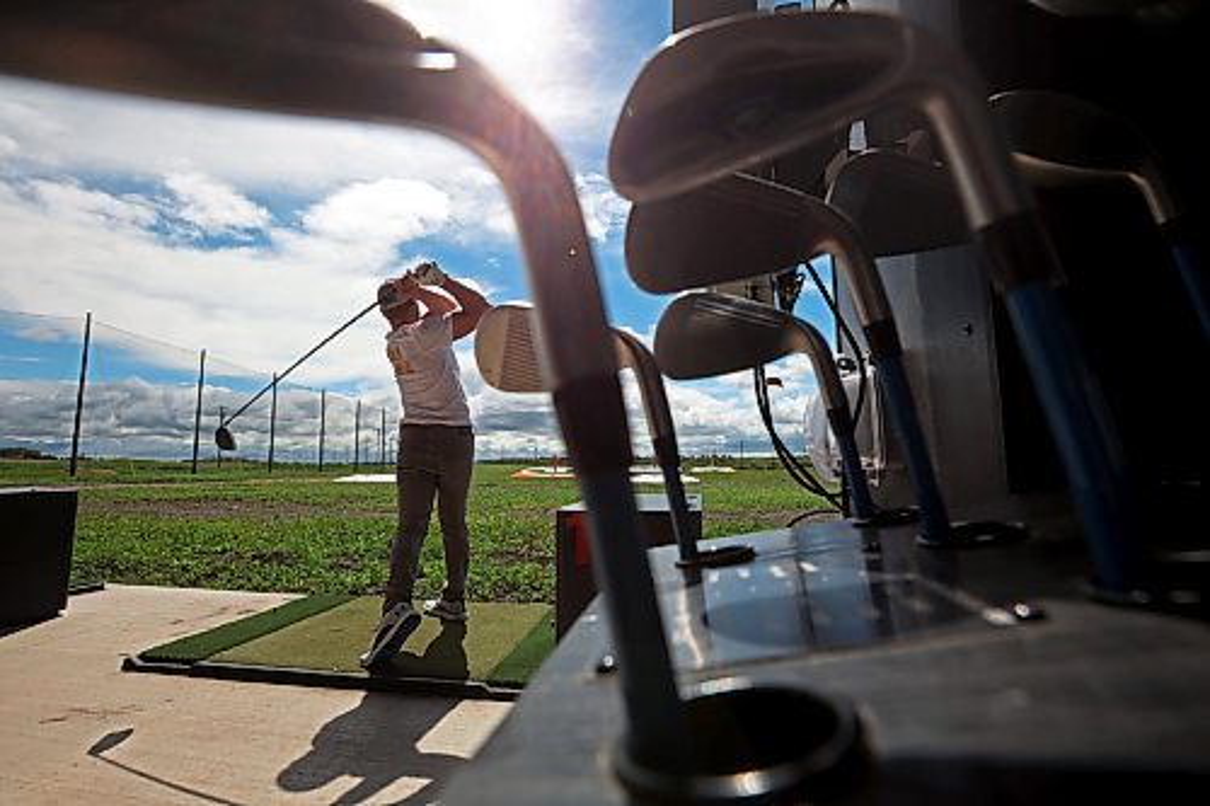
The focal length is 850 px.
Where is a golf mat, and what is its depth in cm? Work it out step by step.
Location: (347, 635)
Edge pixels: (124, 664), (550, 649)
Apparent size = √((550 − 124)² + (664 − 649)²) = 426 px
Physical size ≈ 201.7 cm
Distance from the camera = focal length × physical size ÷ apparent size = 850 × 201.7 ÷ 426 = 402.5 cm
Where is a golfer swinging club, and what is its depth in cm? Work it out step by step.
Location: (429, 446)
Edge pixels: (385, 659), (434, 262)
Apparent size = √((434 − 385)² + (659 − 262)²) = 400 px
Physical size ≈ 188.2 cm
Distance from the camera = focal length × physical size ÷ apparent size = 850 × 188.2 ÷ 400 = 399.9 cm
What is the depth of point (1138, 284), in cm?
178.7
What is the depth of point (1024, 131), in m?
1.480
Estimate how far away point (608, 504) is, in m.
0.938
